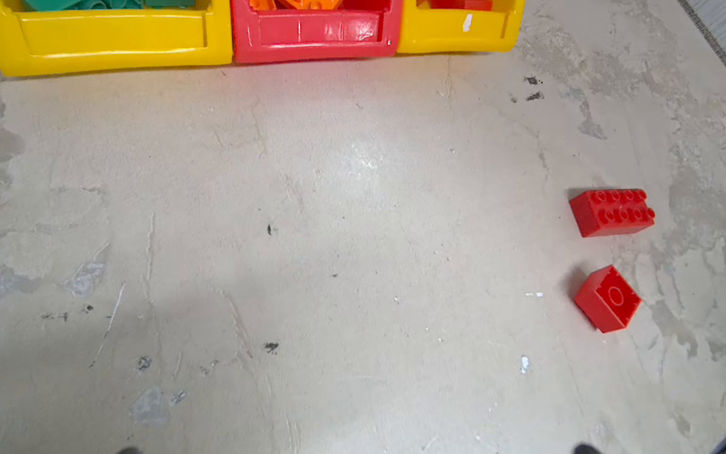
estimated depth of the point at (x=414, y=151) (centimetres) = 33
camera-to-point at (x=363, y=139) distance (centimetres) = 32
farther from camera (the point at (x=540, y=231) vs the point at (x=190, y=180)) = point at (x=540, y=231)
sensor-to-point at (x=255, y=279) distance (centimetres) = 25
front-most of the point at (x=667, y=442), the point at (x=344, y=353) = point at (x=344, y=353)
